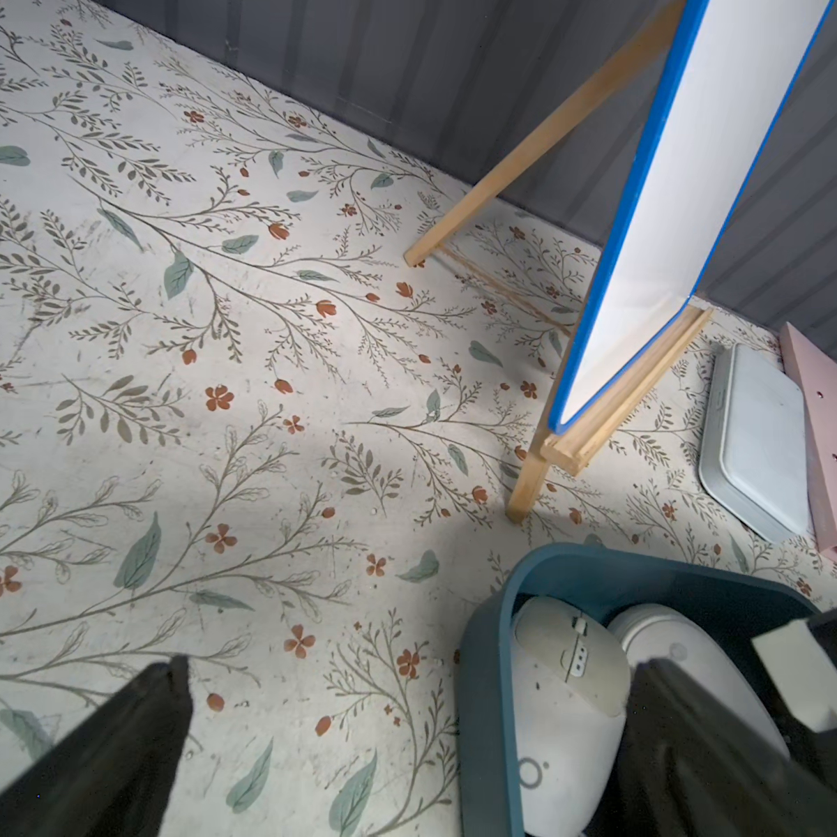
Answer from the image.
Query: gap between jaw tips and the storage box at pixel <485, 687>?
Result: 130 millimetres.
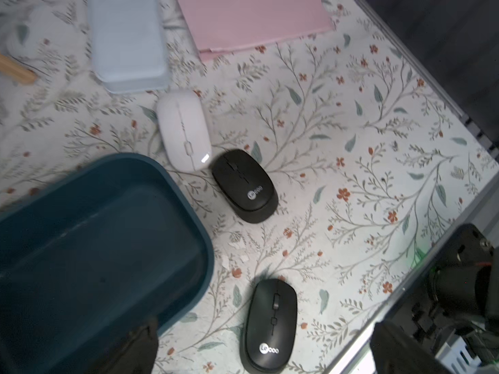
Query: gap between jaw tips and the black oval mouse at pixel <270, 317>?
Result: 169 millimetres.
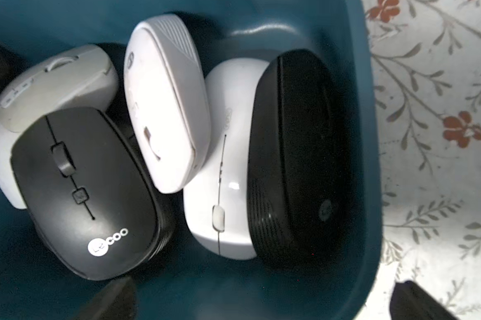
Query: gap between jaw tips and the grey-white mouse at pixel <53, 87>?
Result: 159 millimetres.
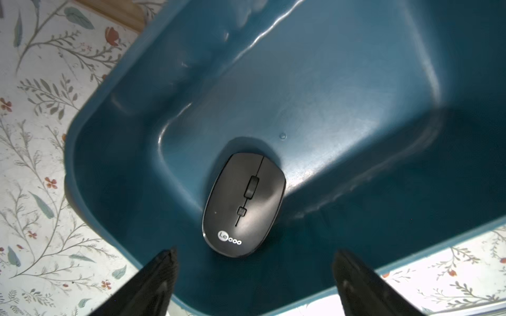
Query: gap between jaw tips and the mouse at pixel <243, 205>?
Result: 45 millimetres.
